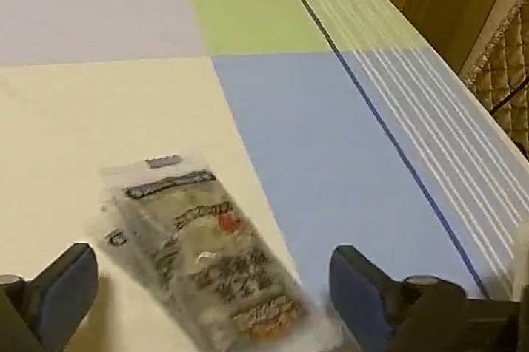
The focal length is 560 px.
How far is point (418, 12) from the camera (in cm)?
74.1
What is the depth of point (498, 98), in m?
0.702
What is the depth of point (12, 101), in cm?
22.9
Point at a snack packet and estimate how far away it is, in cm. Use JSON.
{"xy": [215, 273], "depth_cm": 16.1}
